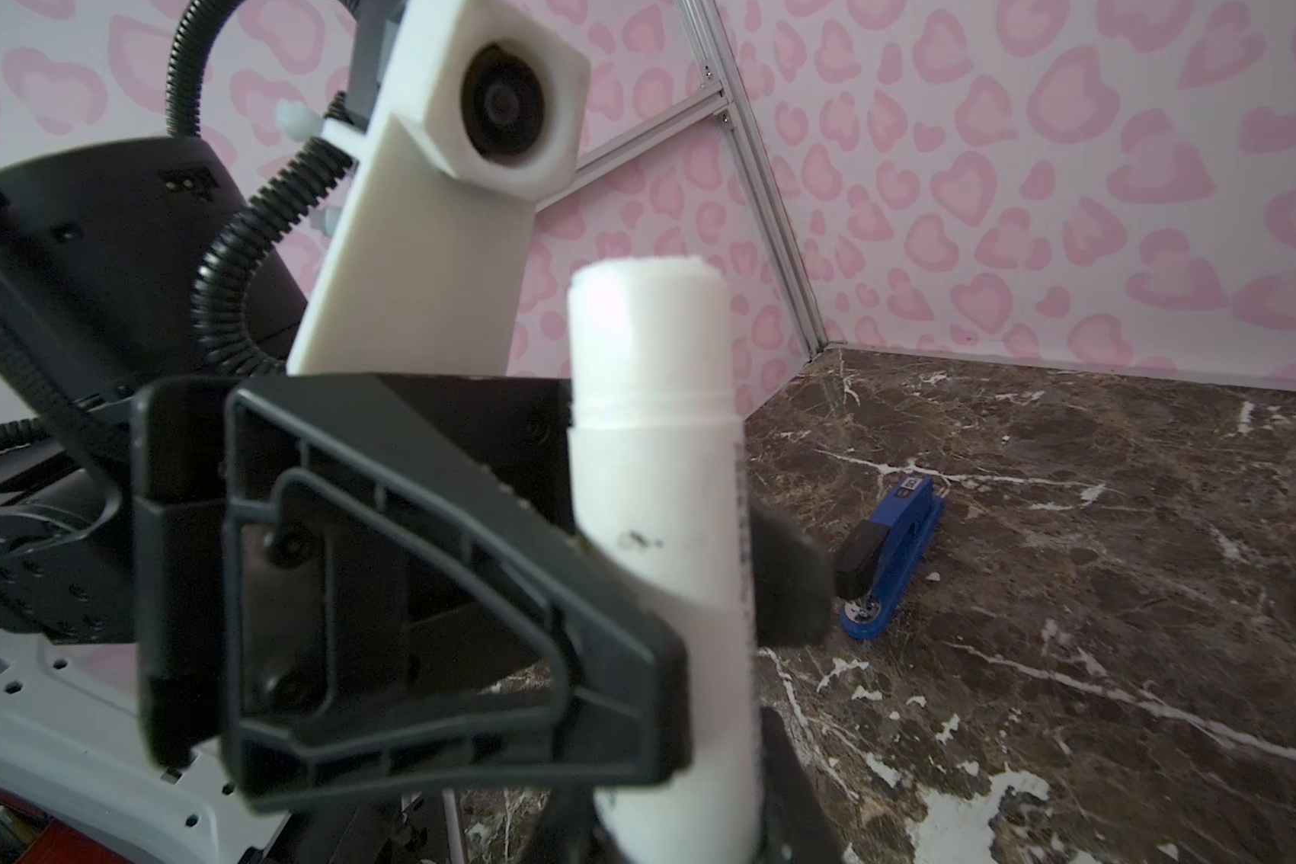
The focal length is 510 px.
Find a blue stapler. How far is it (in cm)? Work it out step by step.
Pixel: (884, 548)
Edges: (842, 627), (919, 476)
Apparent size = sqrt((919 - 842)^2 + (627 - 476)^2) = 169 px
Physical size ≈ 14.5 cm
Distance from the camera = focal length * physical size / apparent size = 510 * 14.5 / 169 = 43.8 cm
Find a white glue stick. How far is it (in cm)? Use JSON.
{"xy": [660, 507], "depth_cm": 6.4}
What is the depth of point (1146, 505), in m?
0.389
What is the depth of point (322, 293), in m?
0.099
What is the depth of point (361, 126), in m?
0.104
